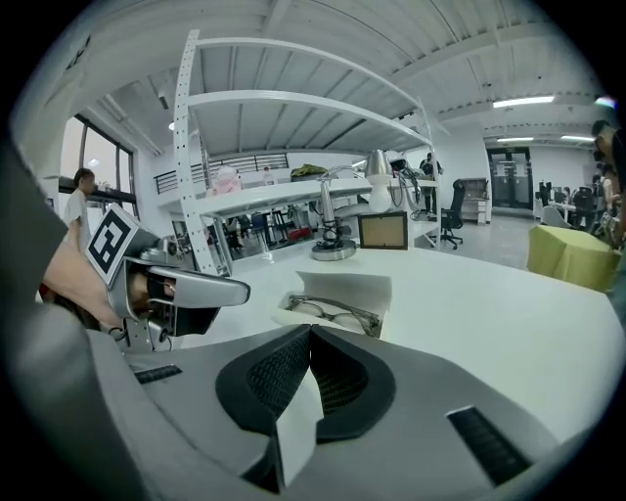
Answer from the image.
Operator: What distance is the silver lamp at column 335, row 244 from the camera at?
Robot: about 46.4 cm
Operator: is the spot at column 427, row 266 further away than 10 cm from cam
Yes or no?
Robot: yes
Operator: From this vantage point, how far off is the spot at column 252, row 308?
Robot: about 26.5 cm
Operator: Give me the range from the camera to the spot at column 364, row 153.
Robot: about 133.7 cm
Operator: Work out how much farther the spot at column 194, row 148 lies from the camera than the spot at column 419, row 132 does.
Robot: about 325.7 cm
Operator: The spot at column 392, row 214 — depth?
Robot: about 39.1 cm
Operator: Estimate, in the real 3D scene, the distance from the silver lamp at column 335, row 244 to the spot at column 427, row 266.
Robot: about 26.8 cm
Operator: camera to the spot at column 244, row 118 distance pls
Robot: about 53.6 cm
